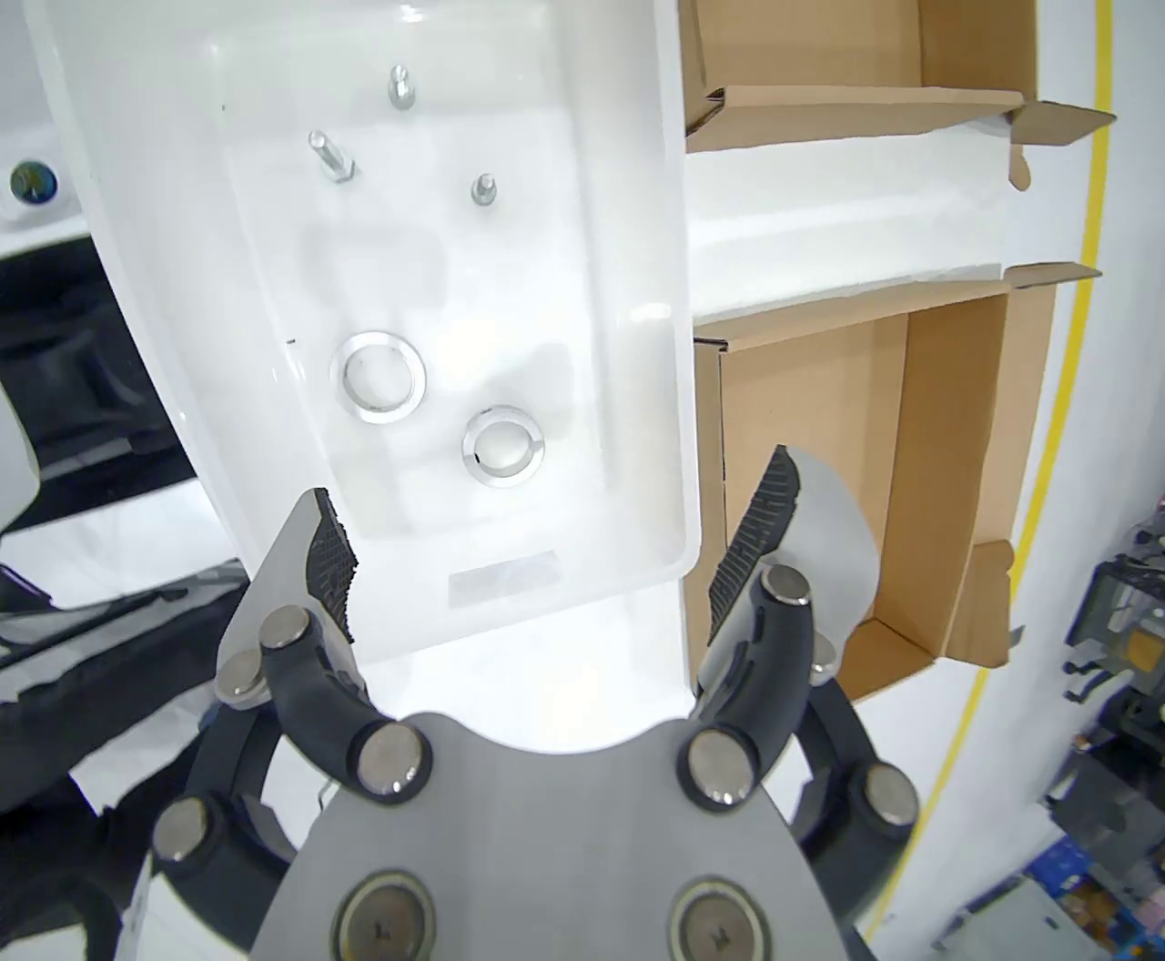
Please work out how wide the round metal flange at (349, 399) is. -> Around 0.050 m across.
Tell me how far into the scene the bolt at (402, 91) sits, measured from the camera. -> 0.195 m or so.
